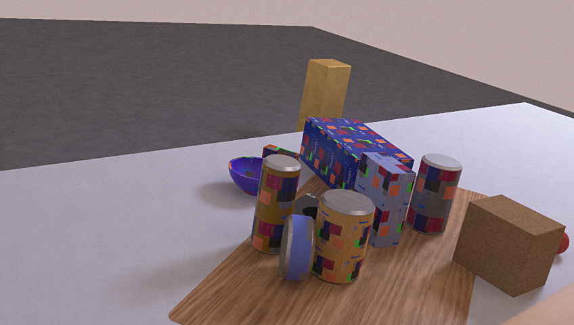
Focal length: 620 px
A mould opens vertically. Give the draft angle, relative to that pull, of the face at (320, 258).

0°.

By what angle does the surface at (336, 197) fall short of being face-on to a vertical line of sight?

0°.

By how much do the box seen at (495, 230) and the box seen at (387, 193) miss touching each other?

0.08m.

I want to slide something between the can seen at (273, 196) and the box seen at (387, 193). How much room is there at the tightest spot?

0.14m.

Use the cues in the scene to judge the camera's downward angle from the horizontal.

21°.

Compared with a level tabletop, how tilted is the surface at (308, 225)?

16°.

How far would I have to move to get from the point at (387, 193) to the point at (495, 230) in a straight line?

0.16m.

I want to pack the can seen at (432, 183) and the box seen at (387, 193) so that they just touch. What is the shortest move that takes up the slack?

0.06m.

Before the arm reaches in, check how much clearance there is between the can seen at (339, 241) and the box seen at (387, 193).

0.07m.

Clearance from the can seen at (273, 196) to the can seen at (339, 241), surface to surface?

0.04m.

